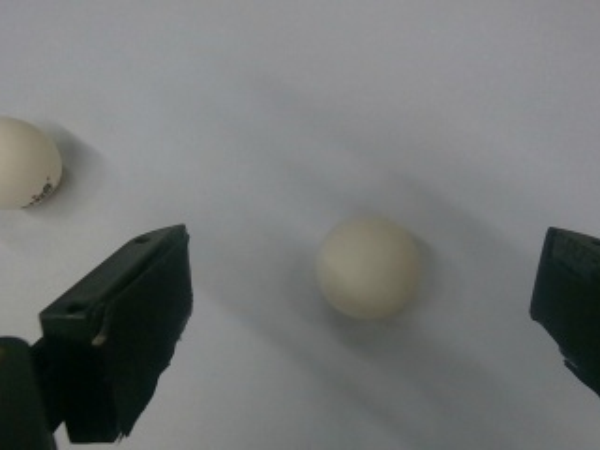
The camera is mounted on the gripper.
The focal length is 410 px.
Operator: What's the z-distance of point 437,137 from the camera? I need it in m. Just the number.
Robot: 0.198
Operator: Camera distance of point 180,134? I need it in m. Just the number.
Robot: 0.206
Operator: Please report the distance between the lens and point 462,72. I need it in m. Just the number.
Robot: 0.209
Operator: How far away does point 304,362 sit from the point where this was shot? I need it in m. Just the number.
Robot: 0.169
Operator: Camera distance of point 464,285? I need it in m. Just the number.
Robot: 0.175
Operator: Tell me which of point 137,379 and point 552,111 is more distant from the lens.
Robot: point 552,111
